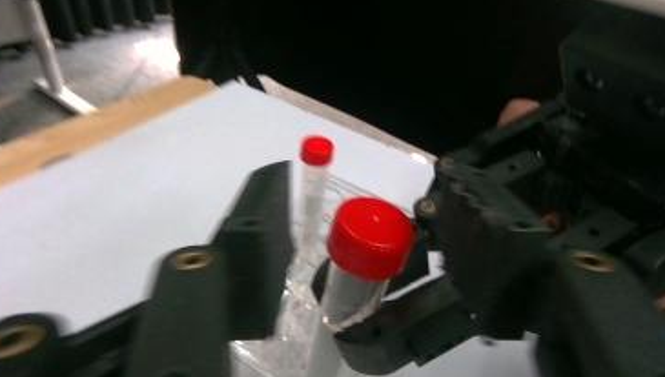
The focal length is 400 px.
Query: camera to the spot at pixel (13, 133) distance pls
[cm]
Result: roughly 136.4 centimetres
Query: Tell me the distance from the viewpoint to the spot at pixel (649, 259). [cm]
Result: roughly 11.0 centimetres
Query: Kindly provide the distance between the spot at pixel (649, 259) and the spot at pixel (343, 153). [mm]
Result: roughly 369 millimetres
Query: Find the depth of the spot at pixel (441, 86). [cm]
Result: roughly 108.3 centimetres
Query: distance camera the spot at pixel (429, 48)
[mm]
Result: roughly 1052 millimetres
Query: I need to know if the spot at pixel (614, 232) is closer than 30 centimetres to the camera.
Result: yes
